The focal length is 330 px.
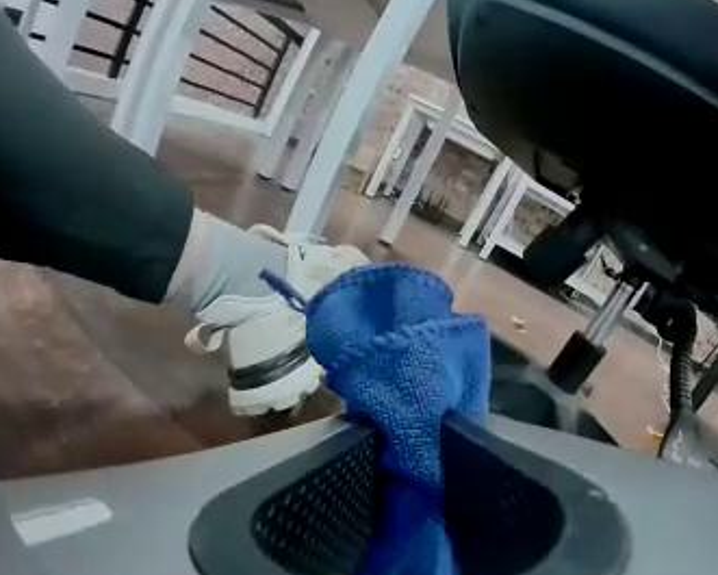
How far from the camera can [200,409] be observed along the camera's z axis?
0.353 meters

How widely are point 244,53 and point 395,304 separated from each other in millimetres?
3032

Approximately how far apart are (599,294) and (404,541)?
2.445m

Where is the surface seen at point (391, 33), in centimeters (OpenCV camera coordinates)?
(4.0, -40.6, 43.6)

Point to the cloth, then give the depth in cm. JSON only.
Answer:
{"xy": [400, 346], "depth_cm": 10.4}

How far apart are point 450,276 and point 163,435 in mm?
1175

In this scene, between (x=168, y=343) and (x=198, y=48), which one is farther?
(x=198, y=48)

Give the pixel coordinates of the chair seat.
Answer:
(693, 139)

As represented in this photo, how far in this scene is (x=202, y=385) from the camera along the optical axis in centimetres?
38.3

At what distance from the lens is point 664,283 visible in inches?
10.49

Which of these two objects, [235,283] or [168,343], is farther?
[168,343]

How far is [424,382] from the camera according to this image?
103 millimetres

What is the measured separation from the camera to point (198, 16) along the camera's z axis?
0.576 meters

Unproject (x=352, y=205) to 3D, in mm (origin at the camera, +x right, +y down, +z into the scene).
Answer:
(-41, -441, 1731)

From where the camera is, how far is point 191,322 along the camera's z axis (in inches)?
18.28

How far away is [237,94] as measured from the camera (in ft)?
8.254

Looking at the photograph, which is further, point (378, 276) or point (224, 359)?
point (224, 359)

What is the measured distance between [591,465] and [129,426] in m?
0.378

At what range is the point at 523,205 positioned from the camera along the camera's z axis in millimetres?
2370
